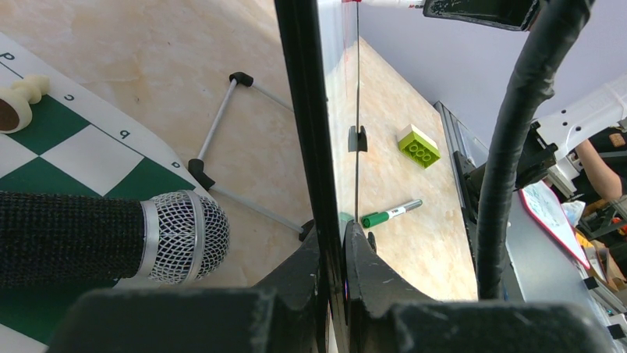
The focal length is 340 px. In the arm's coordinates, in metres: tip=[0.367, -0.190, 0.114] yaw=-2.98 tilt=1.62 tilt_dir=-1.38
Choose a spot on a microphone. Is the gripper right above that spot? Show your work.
Microphone: pixel (74, 238)
Spot straight below the gripper: (235, 310)
Error right in the image: about -0.091 m
Error up in the image: about -0.006 m (measured parallel to the ground, though from here the point appears above the landing spot)
Image right, in the arm's axes = (cos(yaw), sin(yaw)) = (cos(-2.98), sin(-2.98)) = (-0.987, -0.161)
Image up, in the arm's axes = (-sin(yaw), cos(yaw)) = (0.161, -0.987)
Move = error right * image right + error up * image up = -0.091 * (-0.987, -0.161) + (-0.006) * (0.161, -0.987) = (0.089, 0.021) m
Target = tip + move = (0.367, -0.190) + (0.089, 0.021) = (0.456, -0.169) m
Length of the move = sqrt(0.089^2 + 0.021^2) = 0.091 m
Lined up (within 0.02 m)? 0.091 >= 0.02, so no
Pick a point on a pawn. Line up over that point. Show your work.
Pawn: pixel (28, 89)
Spot straight below the gripper: (235, 310)
Error right in the image: about -0.151 m
Error up in the image: about 0.078 m
Image right, in the arm's axes = (cos(yaw), sin(yaw)) = (cos(-2.98), sin(-2.98)) = (-0.987, -0.161)
Image up, in the arm's axes = (-sin(yaw), cos(yaw)) = (0.161, -0.987)
Move = error right * image right + error up * image up = -0.151 * (-0.987, -0.161) + 0.078 * (0.161, -0.987) = (0.162, -0.053) m
Target = tip + move = (0.367, -0.190) + (0.162, -0.053) = (0.529, -0.243) m
Length of the move = sqrt(0.162^2 + (-0.053)^2) = 0.170 m
Lined up before the move (within 0.02 m)? 0.170 >= 0.02, so no
